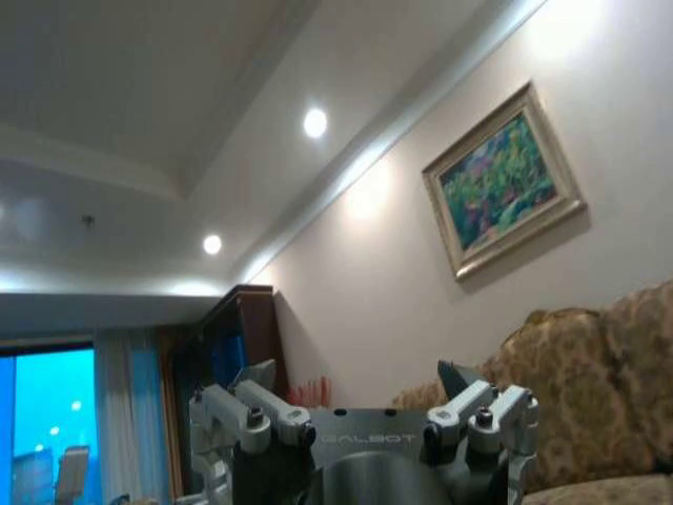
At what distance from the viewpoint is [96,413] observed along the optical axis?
3580 mm

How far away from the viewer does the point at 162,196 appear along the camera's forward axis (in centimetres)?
269.7

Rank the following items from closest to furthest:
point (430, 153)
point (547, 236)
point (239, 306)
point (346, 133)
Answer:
point (547, 236)
point (430, 153)
point (346, 133)
point (239, 306)

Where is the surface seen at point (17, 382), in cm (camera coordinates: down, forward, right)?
(91.2, 332.1, -313.9)

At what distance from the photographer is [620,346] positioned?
4.934 feet

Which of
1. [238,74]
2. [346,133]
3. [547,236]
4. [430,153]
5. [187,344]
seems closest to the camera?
[547,236]

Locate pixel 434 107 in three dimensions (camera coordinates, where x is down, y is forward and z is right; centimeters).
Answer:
(-82.7, 250.9, 70.2)

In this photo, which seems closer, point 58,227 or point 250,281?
point 58,227

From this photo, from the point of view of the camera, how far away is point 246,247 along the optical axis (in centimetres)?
376.8

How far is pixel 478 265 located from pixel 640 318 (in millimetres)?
853

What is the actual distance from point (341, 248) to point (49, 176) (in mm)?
2093

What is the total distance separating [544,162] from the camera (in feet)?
6.587

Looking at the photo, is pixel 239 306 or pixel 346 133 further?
pixel 239 306

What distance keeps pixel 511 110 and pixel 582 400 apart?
1308 millimetres

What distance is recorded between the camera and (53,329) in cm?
340.2

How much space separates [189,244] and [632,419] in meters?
3.393

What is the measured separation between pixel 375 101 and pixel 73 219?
242.5 cm

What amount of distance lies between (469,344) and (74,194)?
283.8 centimetres

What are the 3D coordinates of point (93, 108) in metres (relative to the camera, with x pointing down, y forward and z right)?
(-0.686, 2.087, -1.512)

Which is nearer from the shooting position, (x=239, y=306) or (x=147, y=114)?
(x=147, y=114)

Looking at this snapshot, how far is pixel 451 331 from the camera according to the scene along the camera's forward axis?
91.06 inches

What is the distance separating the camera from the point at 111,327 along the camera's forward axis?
12.427 ft

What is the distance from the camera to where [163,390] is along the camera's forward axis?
13.201 ft
